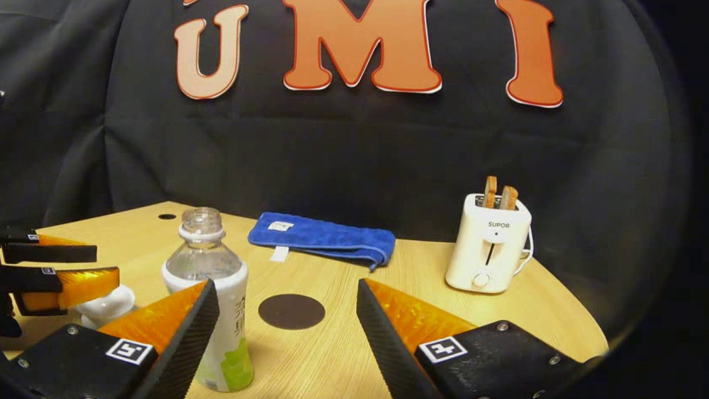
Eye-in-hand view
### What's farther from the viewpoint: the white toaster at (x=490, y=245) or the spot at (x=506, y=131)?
spot at (x=506, y=131)

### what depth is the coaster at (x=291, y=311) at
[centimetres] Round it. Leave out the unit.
35

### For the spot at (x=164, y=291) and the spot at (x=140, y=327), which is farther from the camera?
spot at (x=164, y=291)

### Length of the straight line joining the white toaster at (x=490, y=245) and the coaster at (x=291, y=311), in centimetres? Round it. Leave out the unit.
31

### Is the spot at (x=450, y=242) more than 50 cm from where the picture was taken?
yes

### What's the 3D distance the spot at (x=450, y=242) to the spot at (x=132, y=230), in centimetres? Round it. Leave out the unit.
76

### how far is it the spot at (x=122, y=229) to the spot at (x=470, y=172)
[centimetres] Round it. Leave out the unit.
81

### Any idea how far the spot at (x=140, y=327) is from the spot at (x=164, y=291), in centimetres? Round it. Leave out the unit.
34

